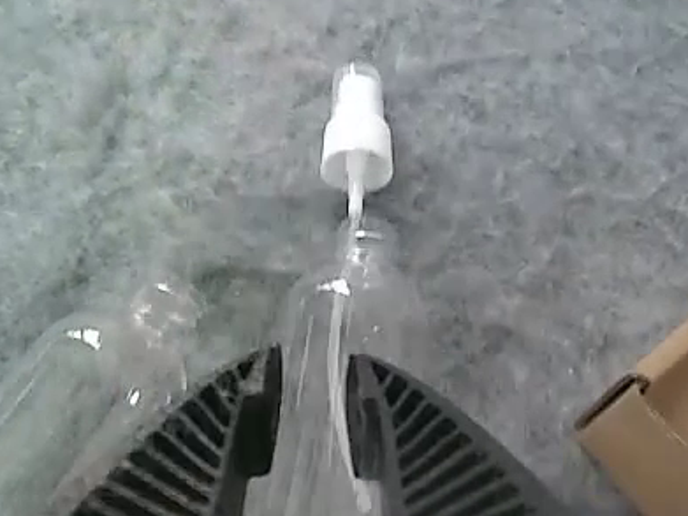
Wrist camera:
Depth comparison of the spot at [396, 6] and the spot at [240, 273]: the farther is the spot at [396, 6].
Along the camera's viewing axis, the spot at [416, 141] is 0.264 m out.
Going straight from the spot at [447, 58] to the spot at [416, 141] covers 0.039 m.
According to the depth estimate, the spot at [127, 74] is 0.270 m from the camera.
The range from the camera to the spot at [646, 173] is 0.262 m.
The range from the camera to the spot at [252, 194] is 0.251 m.
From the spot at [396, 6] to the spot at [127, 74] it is 0.100 m.
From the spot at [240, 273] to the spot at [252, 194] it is 0.028 m.
